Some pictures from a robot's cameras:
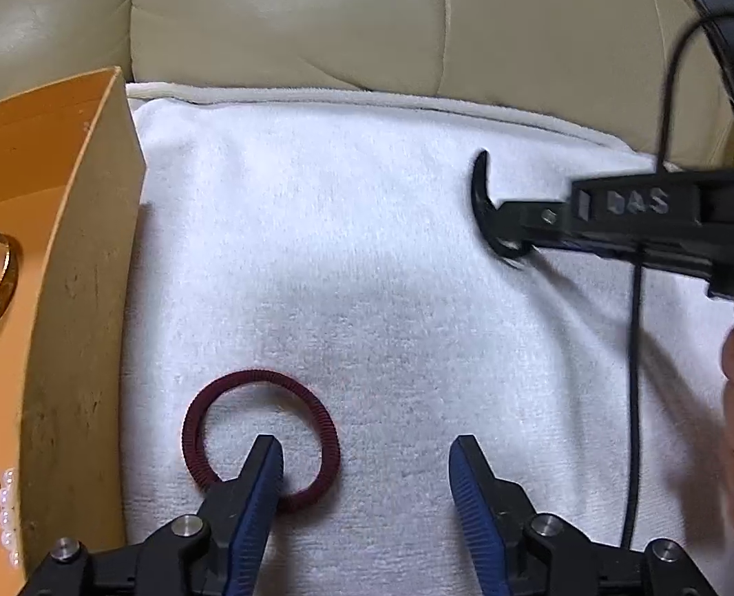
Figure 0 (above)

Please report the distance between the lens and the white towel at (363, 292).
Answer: 170 millimetres
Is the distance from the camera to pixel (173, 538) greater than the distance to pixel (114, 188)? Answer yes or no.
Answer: no
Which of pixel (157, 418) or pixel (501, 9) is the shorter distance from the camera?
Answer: pixel (157, 418)
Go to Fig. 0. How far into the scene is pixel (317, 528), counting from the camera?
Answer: 115 millimetres
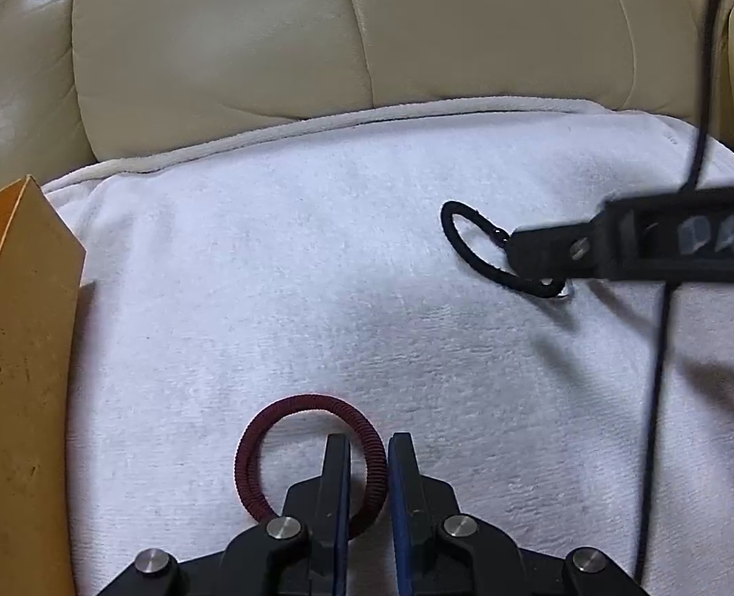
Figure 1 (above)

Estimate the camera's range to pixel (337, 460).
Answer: 103 millimetres
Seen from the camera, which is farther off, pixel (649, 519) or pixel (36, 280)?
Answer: pixel (36, 280)
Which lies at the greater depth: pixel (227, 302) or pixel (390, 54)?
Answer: pixel (390, 54)
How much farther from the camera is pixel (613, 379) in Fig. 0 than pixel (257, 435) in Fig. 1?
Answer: 32 millimetres
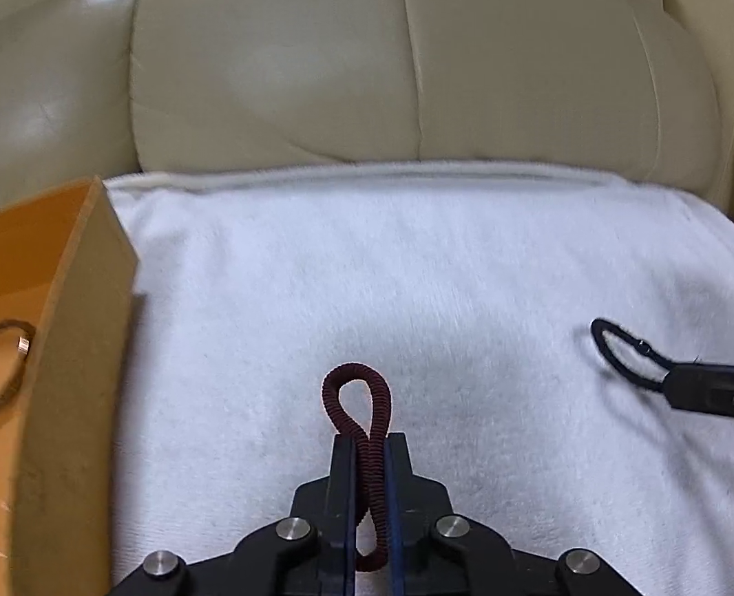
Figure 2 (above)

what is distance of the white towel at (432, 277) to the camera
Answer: 225 millimetres
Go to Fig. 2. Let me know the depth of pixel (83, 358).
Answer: 138 millimetres
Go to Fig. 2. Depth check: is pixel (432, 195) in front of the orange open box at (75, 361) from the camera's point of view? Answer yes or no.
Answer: no
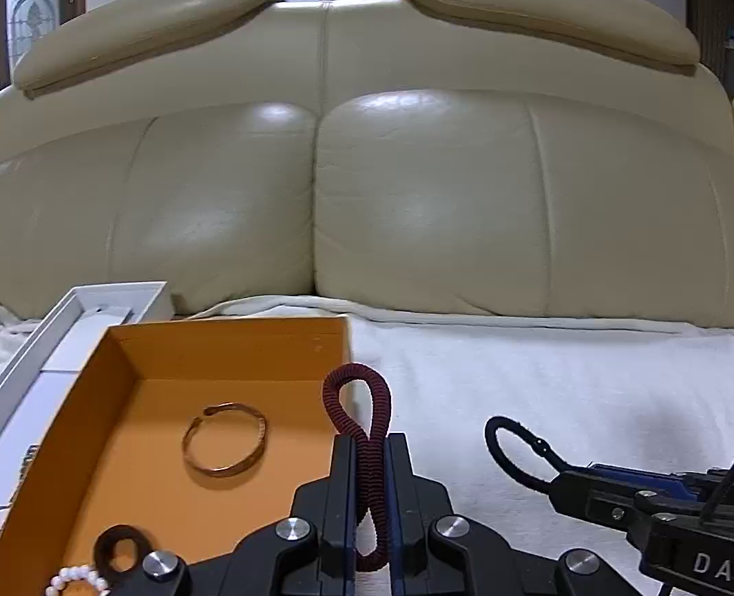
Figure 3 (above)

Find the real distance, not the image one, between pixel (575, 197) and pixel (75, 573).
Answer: 532 millimetres
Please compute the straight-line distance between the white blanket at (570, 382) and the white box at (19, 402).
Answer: 511 millimetres
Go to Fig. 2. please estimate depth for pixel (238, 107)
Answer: 299 millimetres
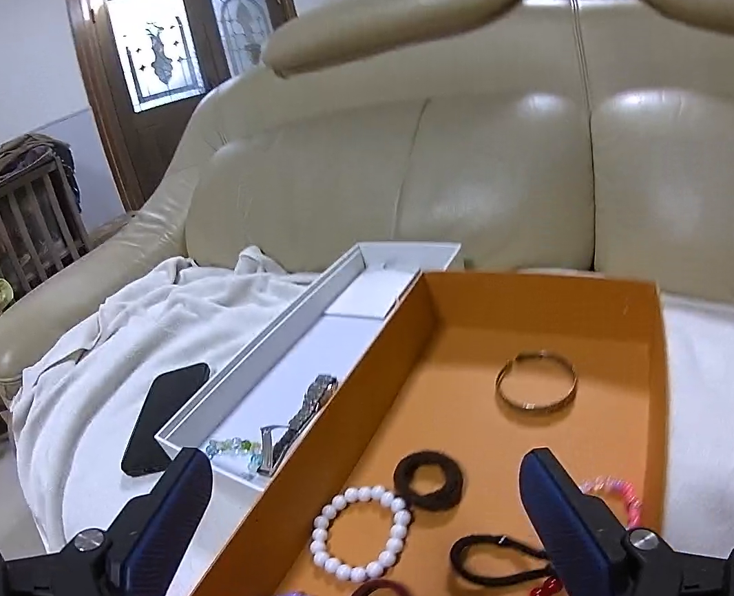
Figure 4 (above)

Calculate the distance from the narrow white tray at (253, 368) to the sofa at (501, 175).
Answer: 353 millimetres
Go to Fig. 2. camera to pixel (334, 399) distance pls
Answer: 127 millimetres
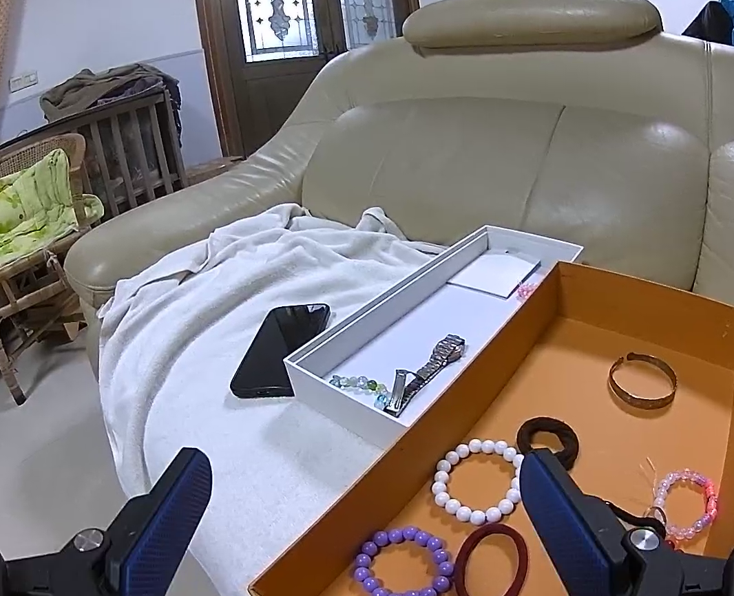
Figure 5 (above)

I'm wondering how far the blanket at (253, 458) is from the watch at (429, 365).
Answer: 161 millimetres
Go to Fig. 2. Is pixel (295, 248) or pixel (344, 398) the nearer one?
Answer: pixel (344, 398)
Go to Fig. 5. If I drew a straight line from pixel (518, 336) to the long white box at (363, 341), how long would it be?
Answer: 142 millimetres
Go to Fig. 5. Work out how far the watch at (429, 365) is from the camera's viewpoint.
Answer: 347 millimetres
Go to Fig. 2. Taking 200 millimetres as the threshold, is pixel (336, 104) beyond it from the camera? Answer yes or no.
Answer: yes
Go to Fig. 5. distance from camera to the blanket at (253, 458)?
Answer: 302 millimetres
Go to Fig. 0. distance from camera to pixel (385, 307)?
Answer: 166 millimetres
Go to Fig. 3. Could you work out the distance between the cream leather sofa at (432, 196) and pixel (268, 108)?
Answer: 256 millimetres
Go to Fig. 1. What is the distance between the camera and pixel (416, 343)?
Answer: 158 millimetres
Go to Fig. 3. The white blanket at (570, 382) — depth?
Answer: 325 millimetres
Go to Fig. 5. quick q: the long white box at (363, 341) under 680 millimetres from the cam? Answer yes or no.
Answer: yes
